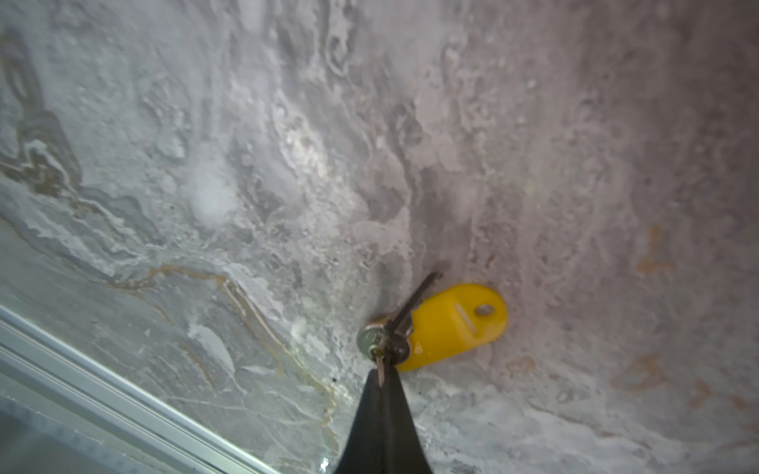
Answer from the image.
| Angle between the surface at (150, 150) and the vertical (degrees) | 90° |
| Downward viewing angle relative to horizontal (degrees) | 59° |
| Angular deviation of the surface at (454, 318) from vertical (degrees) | 82° |
